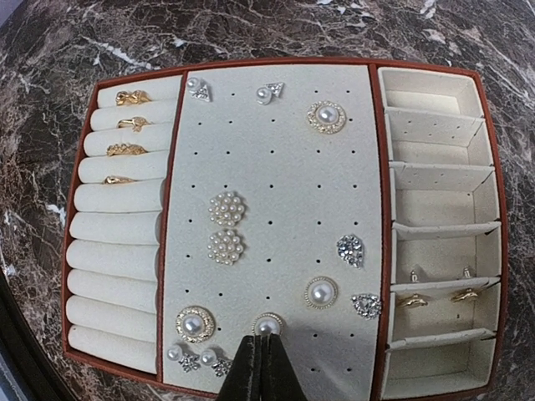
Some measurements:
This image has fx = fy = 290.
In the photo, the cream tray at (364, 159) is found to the right of the gripper.
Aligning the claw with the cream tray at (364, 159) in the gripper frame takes 4.2 centimetres to the right and 5.5 centimetres up.
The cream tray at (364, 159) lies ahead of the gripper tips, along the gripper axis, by 4.4 centimetres.
